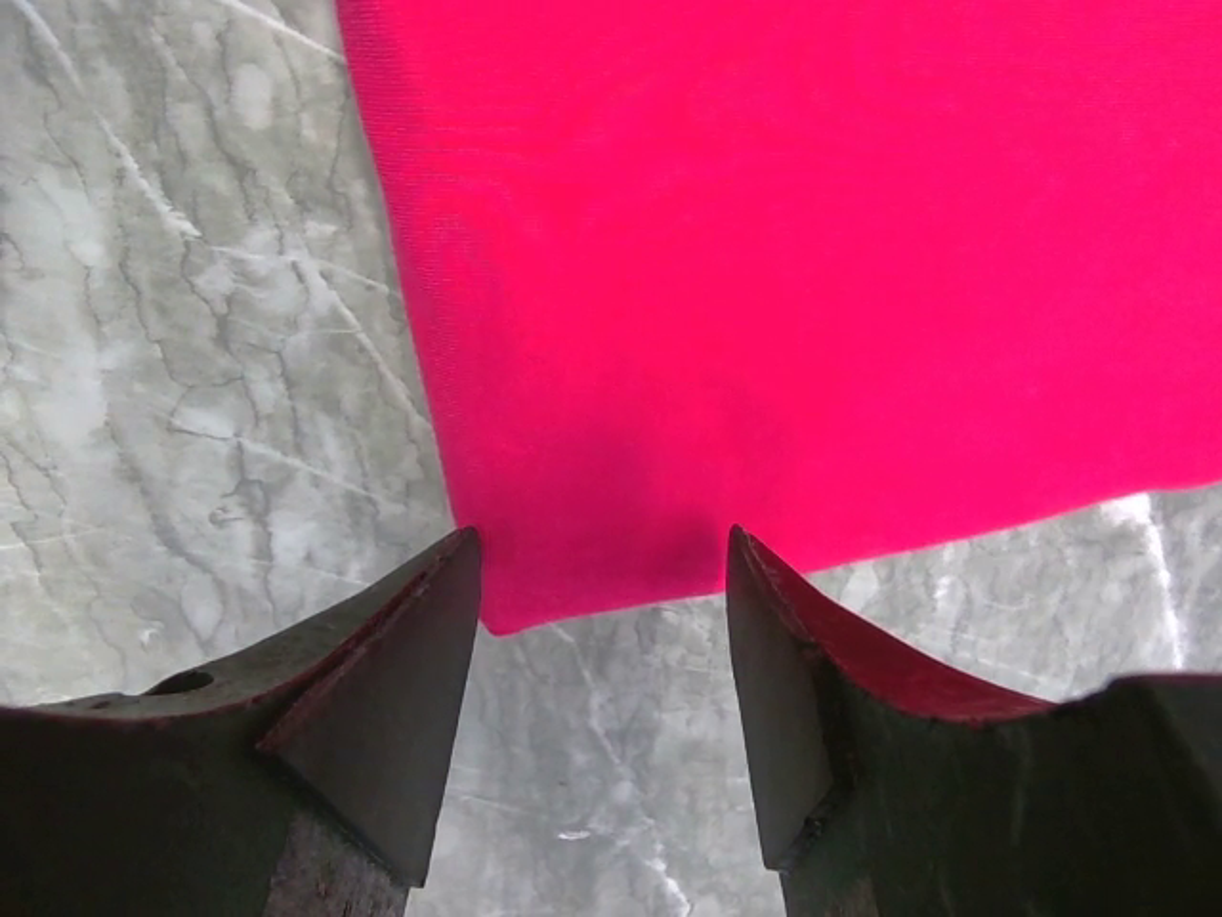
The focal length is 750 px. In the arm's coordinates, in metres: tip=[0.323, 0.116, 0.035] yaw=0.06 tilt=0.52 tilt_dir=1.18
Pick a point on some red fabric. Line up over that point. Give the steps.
Red fabric: pixel (850, 277)
Spot straight below the gripper: (580, 502)
Error right in the image ≈ 0.059 m
Error up in the image ≈ 0.047 m
Image right, in the arm's axes = (cos(yaw), sin(yaw)) = (cos(0.06), sin(0.06)) = (0.998, 0.060)
Image up, in the arm's axes = (-sin(yaw), cos(yaw)) = (-0.060, 0.998)
Move = error right × image right + error up × image up = 0.059 × (0.998, 0.060) + 0.047 × (-0.060, 0.998) = (0.056, 0.050) m
New position = tip + move = (0.323, 0.116) + (0.056, 0.050) = (0.379, 0.166) m
Distance to move = √(0.056² + 0.050²) = 0.075 m
Lined up to begin with (within 0.02 m)? 0.075 ≥ 0.02, so no
